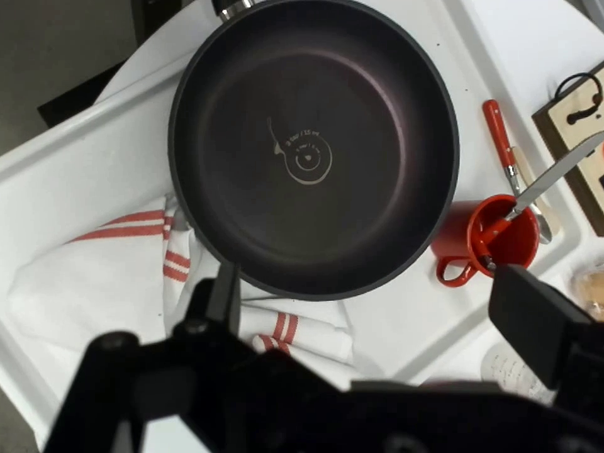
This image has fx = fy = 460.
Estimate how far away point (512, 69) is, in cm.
57.5
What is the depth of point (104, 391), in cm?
9.0
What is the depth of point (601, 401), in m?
0.087
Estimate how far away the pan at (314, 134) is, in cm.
47.4
